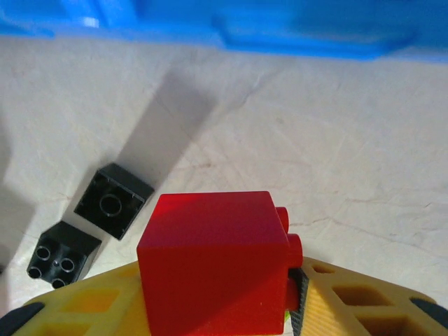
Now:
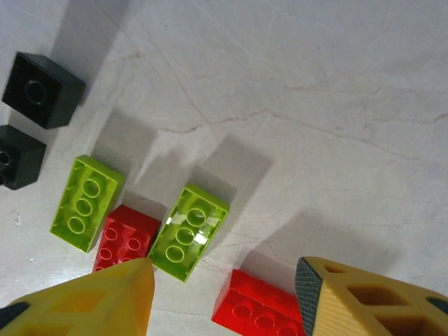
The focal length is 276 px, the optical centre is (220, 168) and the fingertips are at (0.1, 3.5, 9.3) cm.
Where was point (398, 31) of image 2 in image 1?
out of view
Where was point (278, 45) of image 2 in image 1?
[343, 164]
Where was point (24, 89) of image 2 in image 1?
[98, 202]
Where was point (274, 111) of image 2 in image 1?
[336, 219]
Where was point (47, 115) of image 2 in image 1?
[122, 227]
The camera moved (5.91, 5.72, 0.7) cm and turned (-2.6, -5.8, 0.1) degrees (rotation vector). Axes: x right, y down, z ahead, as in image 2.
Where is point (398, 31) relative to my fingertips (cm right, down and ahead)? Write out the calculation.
Match in image 1: out of view, so can't triangulate
Depth by eye: about 13.9 cm
Right of the camera: about 9.1 cm
Down from the camera: about -7.0 cm
From the fingertips = (right, down, depth) - fingertips = (9.1, -7.0, 13.9) - (0.1, 3.5, 9.3) = (9.0, -10.5, 4.6) cm
If I closed now, would that point be between the fingertips? no
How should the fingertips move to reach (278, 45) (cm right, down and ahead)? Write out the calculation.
Match in image 1: (343, 164)
Lens distortion: small
With the camera's turn undone = (343, 164) rotated by (2.6, 5.8, -0.1) degrees = (378, 151)
Shift in y = 151 - 45 = 106 px
Pixels from centre = 151 - 168 = -17 px
Depth = (focal length * move down - pixels from centre * move ahead) / shift = (276 * 5.72 - (-17) * 0.7) / 106 = (1578.72 - (-11.9)) / 106 = 1590.62 / 106 = 15.0 cm
Right of the camera = (x - centre x) * depth / focal length = (278 - 220) * 15.0 / 276 = 3.2 cm
Down from the camera = (y - centre y) * depth / focal length = (45 - 168) * 15.0 / 276 = -6.7 cm
From the fingertips = (right, down, depth) - fingertips = (3.2, -6.7, 15.0) - (0.1, 3.5, 9.3) = (3.1, -10.2, 5.7) cm
If I closed now, would that point be between the fingertips? no
